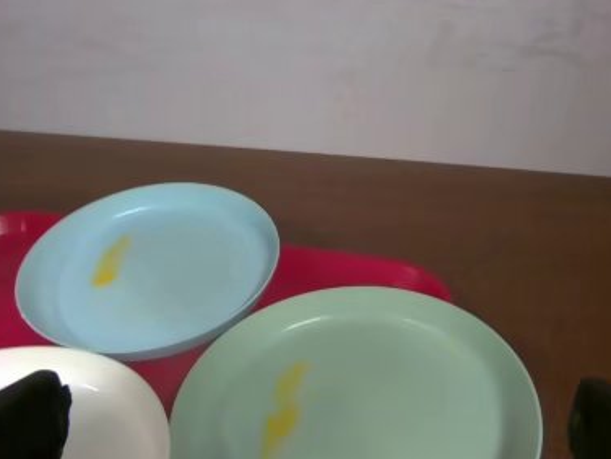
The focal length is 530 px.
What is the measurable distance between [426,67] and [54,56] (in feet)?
1.474

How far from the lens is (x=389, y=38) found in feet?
1.835

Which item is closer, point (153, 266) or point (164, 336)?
point (164, 336)

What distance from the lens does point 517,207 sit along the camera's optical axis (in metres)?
0.524

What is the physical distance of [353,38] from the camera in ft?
1.858

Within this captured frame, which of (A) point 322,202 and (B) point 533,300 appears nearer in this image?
(B) point 533,300

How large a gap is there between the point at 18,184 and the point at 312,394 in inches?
17.02

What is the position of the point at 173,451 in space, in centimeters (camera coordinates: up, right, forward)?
(-10.6, -6.3, 25.7)

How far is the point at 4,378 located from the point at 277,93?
416mm

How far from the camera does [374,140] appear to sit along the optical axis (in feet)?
2.038

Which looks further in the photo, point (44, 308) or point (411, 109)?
point (411, 109)

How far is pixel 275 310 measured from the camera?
1.139 feet

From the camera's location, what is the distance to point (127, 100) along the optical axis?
2.147 feet

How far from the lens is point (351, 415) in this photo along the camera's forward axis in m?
0.292

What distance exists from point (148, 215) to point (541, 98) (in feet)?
1.396

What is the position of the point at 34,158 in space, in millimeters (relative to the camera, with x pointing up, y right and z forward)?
(85, -323, 630)

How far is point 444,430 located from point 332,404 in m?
0.062

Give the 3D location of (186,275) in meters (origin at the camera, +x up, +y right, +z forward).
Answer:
(-0.035, -0.090, 0.402)

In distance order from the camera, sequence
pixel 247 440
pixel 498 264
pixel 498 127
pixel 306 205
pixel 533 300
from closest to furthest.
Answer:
pixel 247 440
pixel 533 300
pixel 498 264
pixel 306 205
pixel 498 127

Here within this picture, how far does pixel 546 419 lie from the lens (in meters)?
0.305

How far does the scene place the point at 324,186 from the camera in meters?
0.564

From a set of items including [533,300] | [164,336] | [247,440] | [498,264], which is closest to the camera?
[247,440]

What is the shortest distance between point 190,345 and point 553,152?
0.460m
